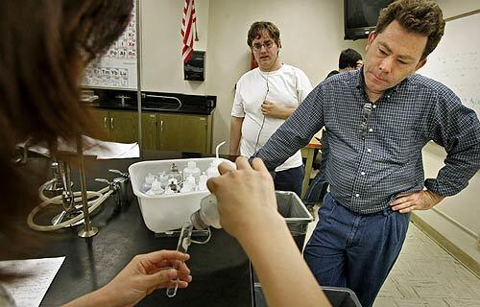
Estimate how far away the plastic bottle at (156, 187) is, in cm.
100.5
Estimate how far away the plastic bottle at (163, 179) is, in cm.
107.2
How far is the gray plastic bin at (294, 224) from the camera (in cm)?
116.2
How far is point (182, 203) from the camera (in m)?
0.948
